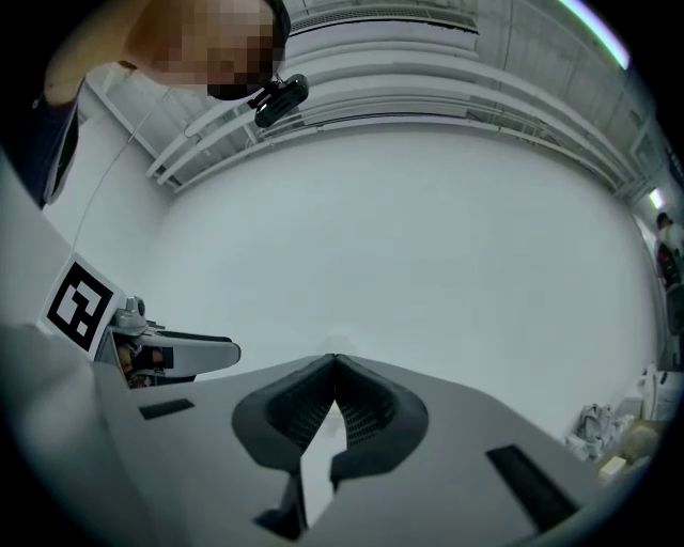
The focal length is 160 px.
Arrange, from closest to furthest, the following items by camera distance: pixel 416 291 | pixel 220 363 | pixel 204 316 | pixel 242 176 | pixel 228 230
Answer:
pixel 220 363
pixel 416 291
pixel 204 316
pixel 228 230
pixel 242 176

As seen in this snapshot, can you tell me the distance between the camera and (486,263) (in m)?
0.467

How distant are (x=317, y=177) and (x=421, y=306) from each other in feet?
2.642

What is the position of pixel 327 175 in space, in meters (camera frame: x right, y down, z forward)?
(-0.083, -0.530, 0.795)

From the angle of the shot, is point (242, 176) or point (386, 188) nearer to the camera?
point (386, 188)

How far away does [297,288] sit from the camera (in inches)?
22.51

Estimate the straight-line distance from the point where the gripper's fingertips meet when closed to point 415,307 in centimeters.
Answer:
43.4

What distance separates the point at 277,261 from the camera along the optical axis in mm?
638

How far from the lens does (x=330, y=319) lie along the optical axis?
50.8cm

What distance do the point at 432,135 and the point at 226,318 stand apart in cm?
161.1

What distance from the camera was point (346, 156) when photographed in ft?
2.757

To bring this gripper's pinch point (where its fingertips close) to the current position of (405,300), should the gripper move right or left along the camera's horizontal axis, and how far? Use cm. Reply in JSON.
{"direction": "right", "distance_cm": 20.4}

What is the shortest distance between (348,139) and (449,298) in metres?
1.141

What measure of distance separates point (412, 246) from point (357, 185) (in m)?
0.413

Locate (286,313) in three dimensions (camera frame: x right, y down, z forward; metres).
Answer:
(-0.197, 0.142, 0.544)

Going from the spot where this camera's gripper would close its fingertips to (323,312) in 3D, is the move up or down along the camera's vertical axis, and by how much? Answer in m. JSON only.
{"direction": "down", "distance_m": 0.076}

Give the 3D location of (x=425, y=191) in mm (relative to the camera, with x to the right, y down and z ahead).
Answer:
(377, -372, 642)

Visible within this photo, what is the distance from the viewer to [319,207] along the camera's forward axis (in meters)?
0.709

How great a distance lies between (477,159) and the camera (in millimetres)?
676

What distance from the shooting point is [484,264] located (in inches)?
18.42

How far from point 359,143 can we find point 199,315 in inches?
53.04

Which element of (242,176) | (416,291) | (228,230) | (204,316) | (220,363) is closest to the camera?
(220,363)

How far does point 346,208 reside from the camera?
67.6 cm

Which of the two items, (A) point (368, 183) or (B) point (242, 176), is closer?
(A) point (368, 183)

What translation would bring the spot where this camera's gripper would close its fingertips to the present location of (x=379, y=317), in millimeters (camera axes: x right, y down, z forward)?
(121, 84, 373)

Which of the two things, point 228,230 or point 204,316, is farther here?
point 228,230

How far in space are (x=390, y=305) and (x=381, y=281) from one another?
0.083 m
